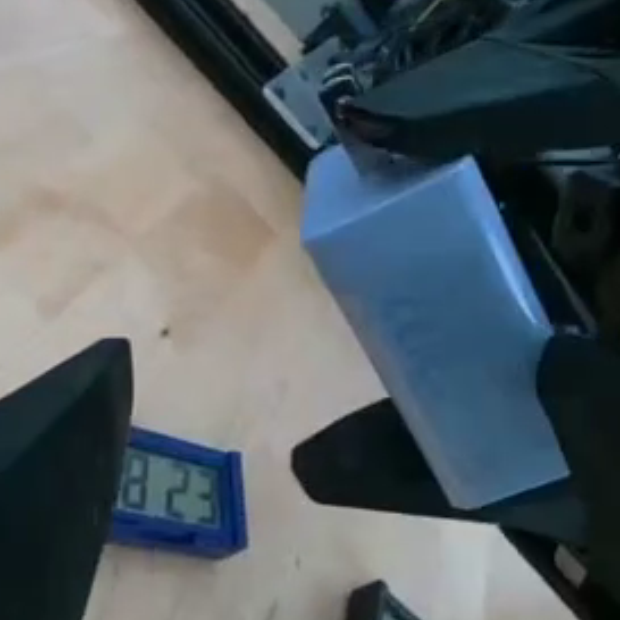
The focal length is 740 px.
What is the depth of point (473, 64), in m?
0.115
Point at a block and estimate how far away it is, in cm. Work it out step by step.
Location: (434, 328)
Edges: (361, 346), (525, 268)
Span in pixels = √((525 - 361)² + (346 - 268)²) = 182 px
Actual span ≈ 2.7 cm
Depth = focal length · actual span / span in pixels = 740 · 2.7 / 182 = 11.0 cm
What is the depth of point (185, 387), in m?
0.288
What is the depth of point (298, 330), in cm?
36.4
